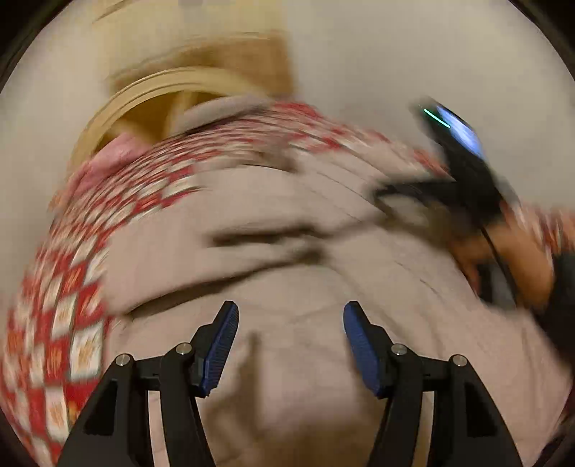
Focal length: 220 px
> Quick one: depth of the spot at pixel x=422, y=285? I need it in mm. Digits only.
148
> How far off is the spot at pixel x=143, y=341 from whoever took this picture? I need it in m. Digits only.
0.138
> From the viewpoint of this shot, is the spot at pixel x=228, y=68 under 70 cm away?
No
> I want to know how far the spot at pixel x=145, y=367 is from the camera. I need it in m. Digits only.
0.062
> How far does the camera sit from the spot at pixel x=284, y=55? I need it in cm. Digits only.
114.1
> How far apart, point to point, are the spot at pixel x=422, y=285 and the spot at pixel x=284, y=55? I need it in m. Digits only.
1.705
